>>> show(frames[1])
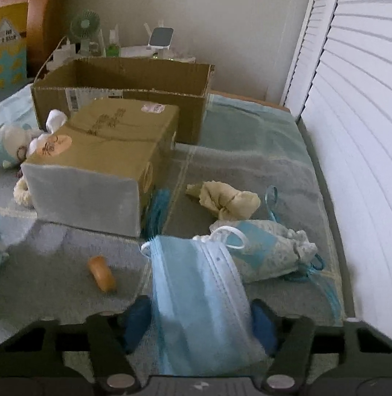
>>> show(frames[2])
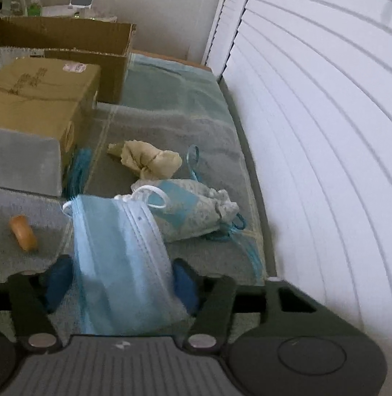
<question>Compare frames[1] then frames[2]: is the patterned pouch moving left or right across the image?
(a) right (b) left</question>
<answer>b</answer>
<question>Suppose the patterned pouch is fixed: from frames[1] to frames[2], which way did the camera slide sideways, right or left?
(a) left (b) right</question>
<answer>b</answer>
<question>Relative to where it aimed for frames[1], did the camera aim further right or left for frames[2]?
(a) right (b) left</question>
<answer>a</answer>
